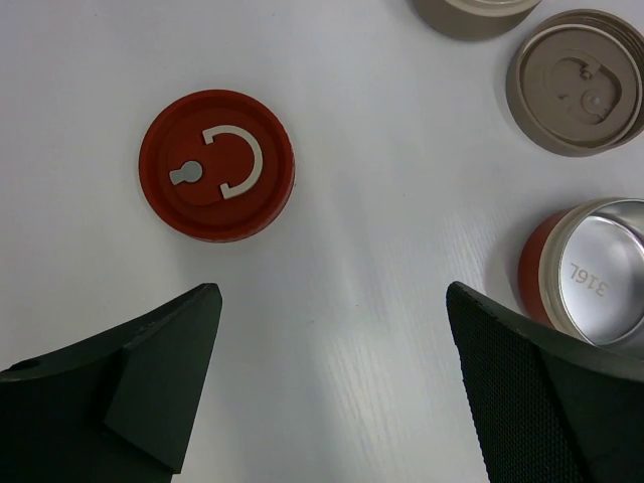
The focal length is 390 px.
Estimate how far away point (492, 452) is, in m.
0.107
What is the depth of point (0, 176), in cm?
30.0
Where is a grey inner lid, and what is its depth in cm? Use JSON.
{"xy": [580, 75], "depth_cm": 32.0}
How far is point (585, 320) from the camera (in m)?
0.298
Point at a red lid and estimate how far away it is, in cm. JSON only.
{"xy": [217, 165], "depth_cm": 29.1}
